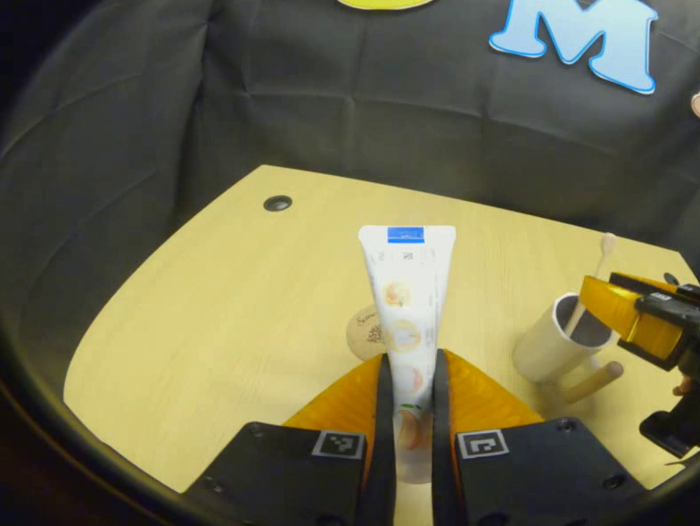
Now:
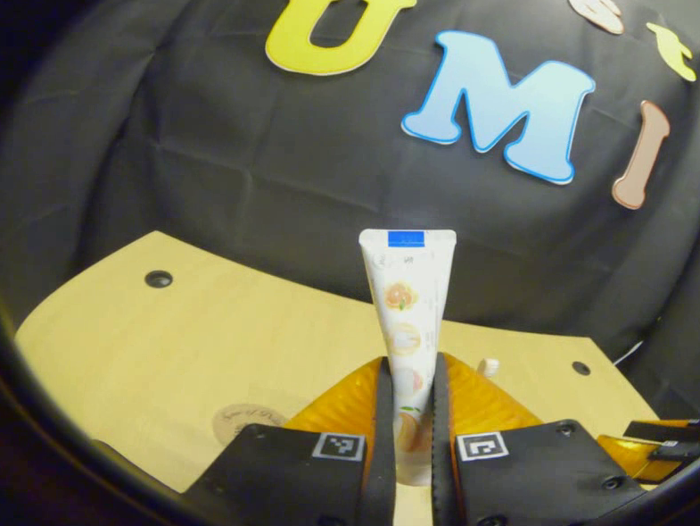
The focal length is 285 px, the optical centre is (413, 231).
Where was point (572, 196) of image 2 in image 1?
[656, 105]
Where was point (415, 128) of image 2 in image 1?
[502, 44]
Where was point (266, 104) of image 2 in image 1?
[352, 37]
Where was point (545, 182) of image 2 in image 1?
[630, 91]
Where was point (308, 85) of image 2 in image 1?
[389, 18]
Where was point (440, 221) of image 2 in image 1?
[538, 124]
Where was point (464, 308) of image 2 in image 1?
[567, 212]
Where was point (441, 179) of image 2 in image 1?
[536, 88]
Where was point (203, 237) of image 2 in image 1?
[310, 166]
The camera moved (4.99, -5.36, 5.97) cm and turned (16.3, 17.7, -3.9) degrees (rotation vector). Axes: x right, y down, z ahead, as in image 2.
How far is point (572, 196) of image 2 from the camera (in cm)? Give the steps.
In image 1: (656, 105)
Lens distortion: too large to triangulate
Estimated depth ≈ 62.6 cm
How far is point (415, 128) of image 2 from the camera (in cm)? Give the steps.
In image 1: (502, 44)
Lens distortion: too large to triangulate
Estimated depth ≈ 60.5 cm
